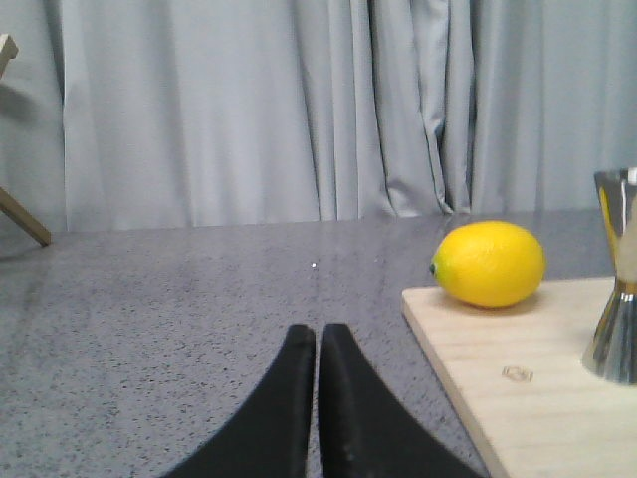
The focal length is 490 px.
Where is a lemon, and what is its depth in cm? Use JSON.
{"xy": [490, 263], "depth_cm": 36.0}
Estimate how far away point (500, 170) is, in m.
0.759
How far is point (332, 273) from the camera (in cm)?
53.3
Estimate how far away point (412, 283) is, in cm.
49.5
